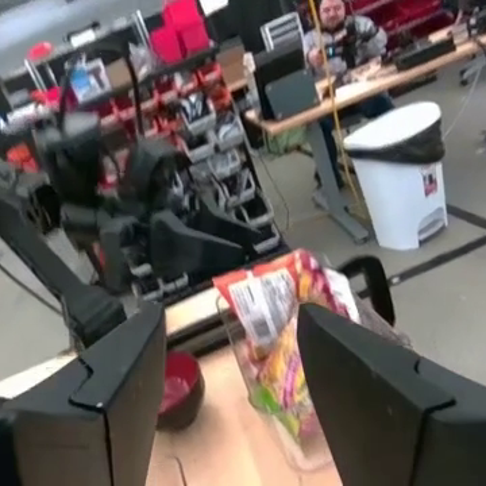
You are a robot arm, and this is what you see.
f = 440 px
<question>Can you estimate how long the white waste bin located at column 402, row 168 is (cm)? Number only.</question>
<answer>61.6</answer>
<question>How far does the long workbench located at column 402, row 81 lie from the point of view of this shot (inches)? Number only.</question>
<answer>78.1</answer>
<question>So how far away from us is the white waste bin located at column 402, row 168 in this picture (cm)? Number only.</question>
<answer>191.5</answer>
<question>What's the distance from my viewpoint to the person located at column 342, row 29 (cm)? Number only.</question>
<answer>257.6</answer>
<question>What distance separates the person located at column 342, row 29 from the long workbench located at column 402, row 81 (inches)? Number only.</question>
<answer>31.5</answer>
